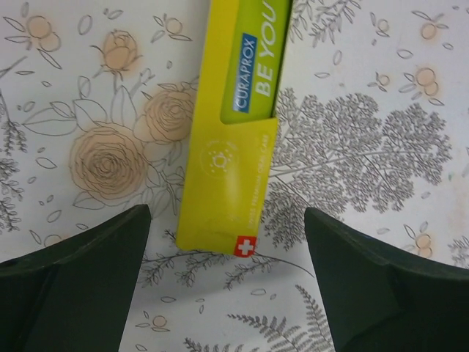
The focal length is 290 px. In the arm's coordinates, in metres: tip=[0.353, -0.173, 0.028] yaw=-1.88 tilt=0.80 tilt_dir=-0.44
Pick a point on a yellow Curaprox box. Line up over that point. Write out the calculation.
Yellow Curaprox box: pixel (233, 135)
Where the gripper would land: (226, 213)
Gap right in the image ≈ -0.001 m
Gap up in the image ≈ 0.039 m
Image right, in the arm's axes = (cos(yaw), sin(yaw)) = (cos(-1.88), sin(-1.88)) = (-0.304, -0.953)
Image up, in the arm's axes = (-sin(yaw), cos(yaw)) = (0.953, -0.304)
Move = gap right · image right + gap up · image up = -0.001 · (-0.304, -0.953) + 0.039 · (0.953, -0.304) = (0.037, -0.011) m
Goal = tip + move = (0.353, -0.173) + (0.037, -0.011) = (0.390, -0.184) m
Length of the move = √(0.037² + (-0.011)²) = 0.039 m
Lined up before moving (within 0.02 m)? 0.039 ≥ 0.02, so no
